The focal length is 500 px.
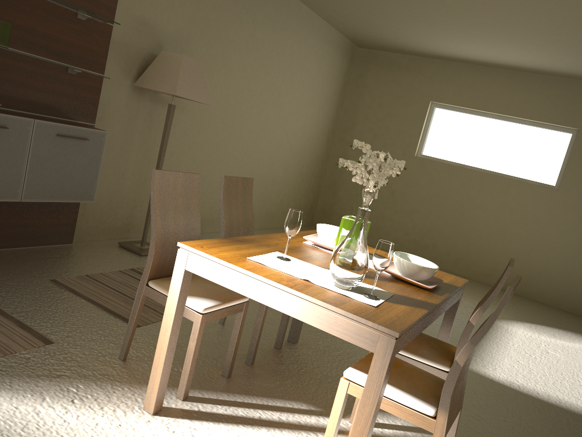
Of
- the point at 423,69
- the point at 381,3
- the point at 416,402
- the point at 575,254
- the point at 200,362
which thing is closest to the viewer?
the point at 416,402

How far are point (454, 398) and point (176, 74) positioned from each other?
11.0 ft

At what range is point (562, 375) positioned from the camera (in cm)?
416

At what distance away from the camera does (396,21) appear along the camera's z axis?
612 cm

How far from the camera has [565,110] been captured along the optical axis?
22.1 ft

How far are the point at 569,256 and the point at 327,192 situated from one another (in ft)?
12.0

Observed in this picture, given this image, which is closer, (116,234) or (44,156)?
(44,156)

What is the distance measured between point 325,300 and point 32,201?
2.57 m

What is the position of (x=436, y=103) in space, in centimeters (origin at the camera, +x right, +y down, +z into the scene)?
(220, -174, 763)

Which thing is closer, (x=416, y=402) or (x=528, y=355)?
(x=416, y=402)

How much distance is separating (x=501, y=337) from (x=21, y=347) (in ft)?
13.4

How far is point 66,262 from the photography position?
3864 millimetres

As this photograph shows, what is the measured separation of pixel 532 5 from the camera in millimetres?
4510

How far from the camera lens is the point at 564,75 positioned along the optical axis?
21.8 ft

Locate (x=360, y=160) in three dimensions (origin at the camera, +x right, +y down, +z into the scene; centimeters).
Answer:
(31, -26, 226)

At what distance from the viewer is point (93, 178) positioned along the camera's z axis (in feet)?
12.8

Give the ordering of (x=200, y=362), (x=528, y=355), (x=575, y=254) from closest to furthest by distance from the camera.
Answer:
(x=200, y=362) → (x=528, y=355) → (x=575, y=254)

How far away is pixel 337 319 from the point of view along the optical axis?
1806 millimetres

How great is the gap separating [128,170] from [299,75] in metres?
3.04

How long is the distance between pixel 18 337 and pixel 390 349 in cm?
197

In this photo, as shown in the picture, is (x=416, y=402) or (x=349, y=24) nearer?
(x=416, y=402)

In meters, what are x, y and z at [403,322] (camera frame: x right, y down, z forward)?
(0.40, 0.38, 1.82)

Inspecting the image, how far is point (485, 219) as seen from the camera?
7247 mm
